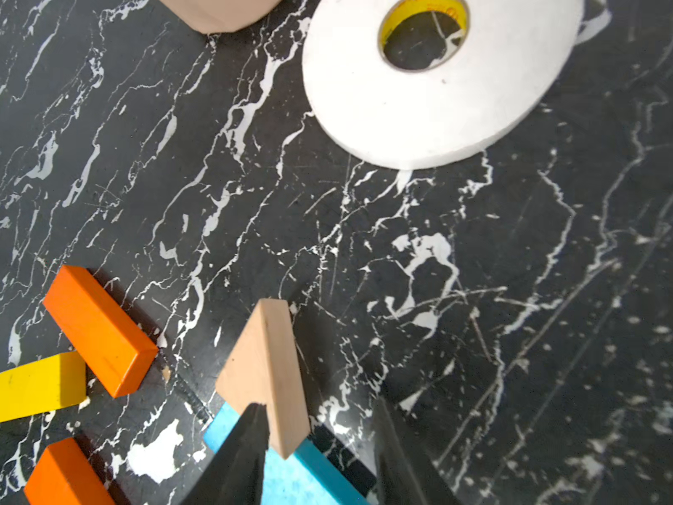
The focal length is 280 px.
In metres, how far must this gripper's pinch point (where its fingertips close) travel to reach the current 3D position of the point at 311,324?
0.049

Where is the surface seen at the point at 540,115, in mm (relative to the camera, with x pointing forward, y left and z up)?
(128, -88, 55)

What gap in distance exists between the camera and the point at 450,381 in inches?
4.73

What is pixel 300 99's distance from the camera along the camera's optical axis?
0.164 meters

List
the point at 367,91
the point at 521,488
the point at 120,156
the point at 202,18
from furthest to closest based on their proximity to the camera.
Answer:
the point at 120,156, the point at 202,18, the point at 367,91, the point at 521,488

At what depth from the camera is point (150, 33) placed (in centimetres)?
21.0

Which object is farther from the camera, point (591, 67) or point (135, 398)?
point (135, 398)

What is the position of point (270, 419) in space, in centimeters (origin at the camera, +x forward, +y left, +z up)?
(10.0, 2.4, -5.6)

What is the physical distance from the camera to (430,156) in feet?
0.426

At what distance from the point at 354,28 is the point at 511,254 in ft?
0.424

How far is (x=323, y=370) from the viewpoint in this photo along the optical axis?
0.134 meters

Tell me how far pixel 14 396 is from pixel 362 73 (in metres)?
0.277

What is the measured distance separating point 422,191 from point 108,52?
0.890 feet

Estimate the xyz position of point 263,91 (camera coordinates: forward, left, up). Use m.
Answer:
(0.172, 0.046, 0.092)

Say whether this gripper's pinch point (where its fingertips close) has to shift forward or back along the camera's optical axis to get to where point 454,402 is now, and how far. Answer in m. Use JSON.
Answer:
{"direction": "forward", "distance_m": 0.024}

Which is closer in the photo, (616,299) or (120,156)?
(616,299)

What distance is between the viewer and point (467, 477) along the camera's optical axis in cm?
11.3

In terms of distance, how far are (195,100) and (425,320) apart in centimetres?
19.1

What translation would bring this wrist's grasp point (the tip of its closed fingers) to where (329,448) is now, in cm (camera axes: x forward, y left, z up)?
(3.3, -0.2, -3.1)

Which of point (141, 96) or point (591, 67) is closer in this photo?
point (591, 67)

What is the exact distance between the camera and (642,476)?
0.101 meters

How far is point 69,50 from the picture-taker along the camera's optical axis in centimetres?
23.7

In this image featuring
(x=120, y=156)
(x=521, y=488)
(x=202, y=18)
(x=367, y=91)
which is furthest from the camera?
(x=120, y=156)

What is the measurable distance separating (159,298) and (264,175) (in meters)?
0.095

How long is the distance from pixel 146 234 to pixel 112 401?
9.7 cm

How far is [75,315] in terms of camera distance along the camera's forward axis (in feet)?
0.537

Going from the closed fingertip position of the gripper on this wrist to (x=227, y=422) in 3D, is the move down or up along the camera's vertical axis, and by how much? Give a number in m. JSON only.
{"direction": "down", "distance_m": 0.018}
